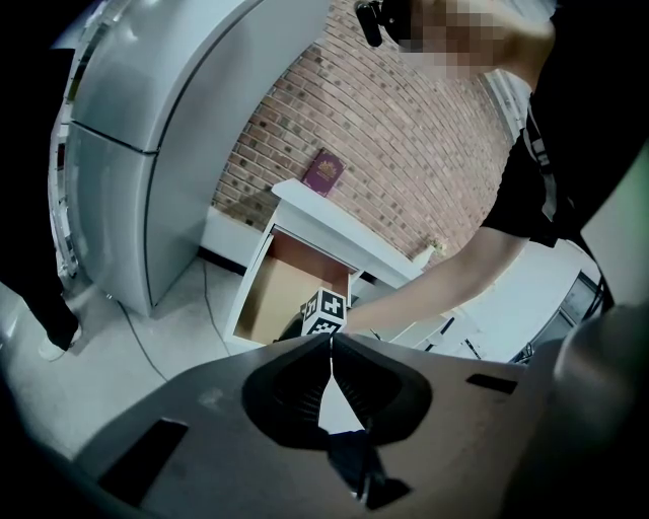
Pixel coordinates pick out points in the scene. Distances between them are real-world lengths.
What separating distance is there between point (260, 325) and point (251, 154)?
809mm

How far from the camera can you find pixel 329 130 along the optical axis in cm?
65.3

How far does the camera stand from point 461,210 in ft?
3.339

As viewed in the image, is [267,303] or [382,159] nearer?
[267,303]

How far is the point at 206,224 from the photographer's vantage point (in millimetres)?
760

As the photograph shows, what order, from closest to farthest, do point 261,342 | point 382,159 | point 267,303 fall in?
point 261,342 < point 267,303 < point 382,159

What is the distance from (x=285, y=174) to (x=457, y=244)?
5.183ft

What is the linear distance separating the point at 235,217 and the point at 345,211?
660mm

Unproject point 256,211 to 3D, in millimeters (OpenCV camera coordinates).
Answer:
(-415, -283, 818)

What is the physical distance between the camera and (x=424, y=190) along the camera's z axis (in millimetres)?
896

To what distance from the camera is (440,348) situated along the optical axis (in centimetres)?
123.2

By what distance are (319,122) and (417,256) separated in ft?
3.659

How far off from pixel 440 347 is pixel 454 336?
18.3 centimetres

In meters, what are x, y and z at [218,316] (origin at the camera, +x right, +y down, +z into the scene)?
(-0.569, 0.297, 0.674)

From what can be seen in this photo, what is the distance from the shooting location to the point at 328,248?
419 millimetres

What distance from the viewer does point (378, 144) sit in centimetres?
71.8

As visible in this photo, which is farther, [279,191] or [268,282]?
[268,282]

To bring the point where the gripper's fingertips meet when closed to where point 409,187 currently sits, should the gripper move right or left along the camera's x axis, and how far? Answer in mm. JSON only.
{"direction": "right", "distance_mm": 522}

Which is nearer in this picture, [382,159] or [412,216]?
[382,159]

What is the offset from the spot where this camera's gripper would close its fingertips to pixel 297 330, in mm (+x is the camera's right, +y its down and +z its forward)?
(-84, 127, 255)

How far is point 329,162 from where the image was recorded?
2.322 feet

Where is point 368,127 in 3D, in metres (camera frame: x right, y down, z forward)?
(0.222, -0.722, 0.662)

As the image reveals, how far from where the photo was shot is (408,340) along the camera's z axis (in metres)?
0.875

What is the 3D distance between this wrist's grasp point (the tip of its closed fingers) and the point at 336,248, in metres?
0.314

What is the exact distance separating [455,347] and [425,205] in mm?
1549

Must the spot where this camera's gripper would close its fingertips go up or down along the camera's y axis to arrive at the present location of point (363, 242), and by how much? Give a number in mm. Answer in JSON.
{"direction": "up", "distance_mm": 98}

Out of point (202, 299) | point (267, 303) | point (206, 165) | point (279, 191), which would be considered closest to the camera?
point (279, 191)
